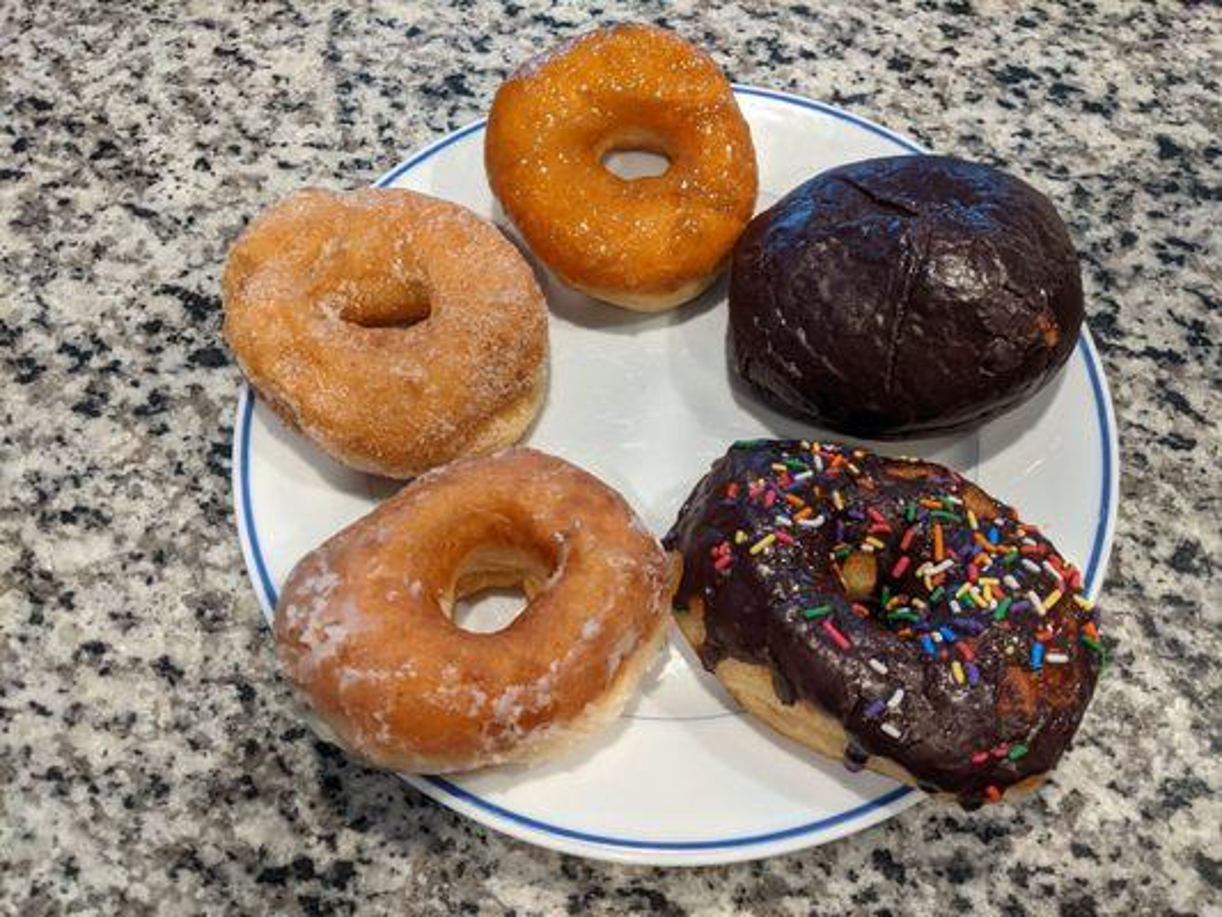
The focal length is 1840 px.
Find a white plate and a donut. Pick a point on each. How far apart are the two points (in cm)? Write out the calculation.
White plate: pixel (654, 459), depth ≈ 53.9 cm
Donut: pixel (886, 615), depth ≈ 48.6 cm
Gap across the image ≈ 7.3 cm
Depth gap = 53.9 - 48.6 = 5.3 cm
Straight-line distance = √(gap across the image² + depth gap²) = √(7.3² + 5.3²) = 9.0 cm
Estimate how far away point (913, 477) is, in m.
0.499
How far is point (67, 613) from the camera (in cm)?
52.4
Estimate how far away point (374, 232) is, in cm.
53.5
